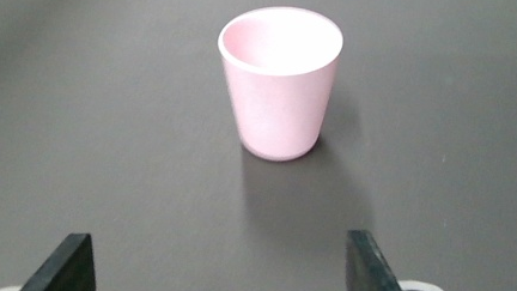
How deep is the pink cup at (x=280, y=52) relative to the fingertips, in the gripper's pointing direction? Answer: 16.6 centimeters
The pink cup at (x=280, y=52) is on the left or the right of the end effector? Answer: right
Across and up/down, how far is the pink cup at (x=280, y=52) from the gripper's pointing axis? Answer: right 3.0 centimeters, up 7.4 centimeters
